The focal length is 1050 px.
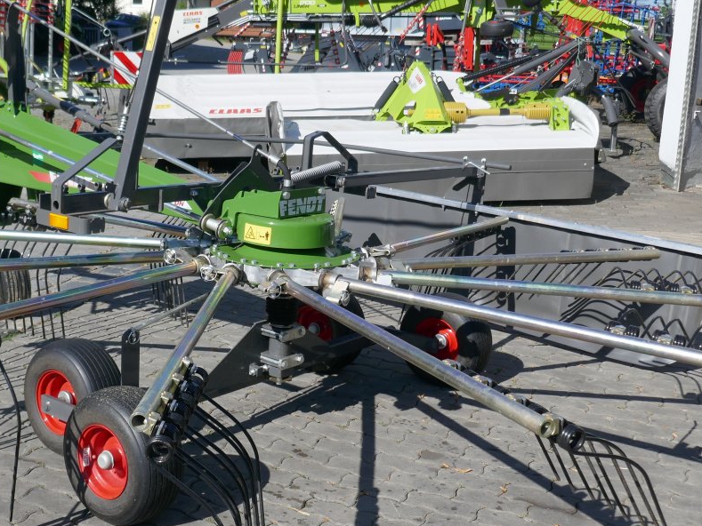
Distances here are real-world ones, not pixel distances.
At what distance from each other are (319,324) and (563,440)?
2.23 meters

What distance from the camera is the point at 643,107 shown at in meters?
17.7

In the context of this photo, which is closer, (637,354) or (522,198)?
(637,354)

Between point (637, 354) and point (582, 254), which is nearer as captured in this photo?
point (582, 254)

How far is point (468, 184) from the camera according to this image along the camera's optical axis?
719cm

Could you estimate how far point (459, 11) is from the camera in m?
15.9

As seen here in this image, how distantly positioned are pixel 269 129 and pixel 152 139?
1.33 metres

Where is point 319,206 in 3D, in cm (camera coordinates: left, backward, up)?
(14, -479, 26)

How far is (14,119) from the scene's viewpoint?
19.9 ft

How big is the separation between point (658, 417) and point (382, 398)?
53.4 inches

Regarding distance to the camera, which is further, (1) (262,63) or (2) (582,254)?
(1) (262,63)

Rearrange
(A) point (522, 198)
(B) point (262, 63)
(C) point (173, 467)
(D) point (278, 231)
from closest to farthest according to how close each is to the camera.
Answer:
(C) point (173, 467), (D) point (278, 231), (A) point (522, 198), (B) point (262, 63)

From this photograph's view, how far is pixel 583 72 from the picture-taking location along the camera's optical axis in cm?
1468

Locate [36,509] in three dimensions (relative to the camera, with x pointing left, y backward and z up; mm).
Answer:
(1184, -3898, -928)

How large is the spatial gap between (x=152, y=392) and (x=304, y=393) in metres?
2.00

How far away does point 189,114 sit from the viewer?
10.8 m

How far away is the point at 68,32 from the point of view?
6520 mm

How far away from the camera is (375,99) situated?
11.4m

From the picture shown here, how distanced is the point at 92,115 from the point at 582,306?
360 centimetres

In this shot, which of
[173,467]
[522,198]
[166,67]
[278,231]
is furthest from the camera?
[166,67]

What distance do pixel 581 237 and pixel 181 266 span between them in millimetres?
2641

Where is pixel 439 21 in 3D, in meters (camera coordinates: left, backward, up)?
(-1.55, -18.66, 4.28)

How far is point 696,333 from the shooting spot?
5686 millimetres
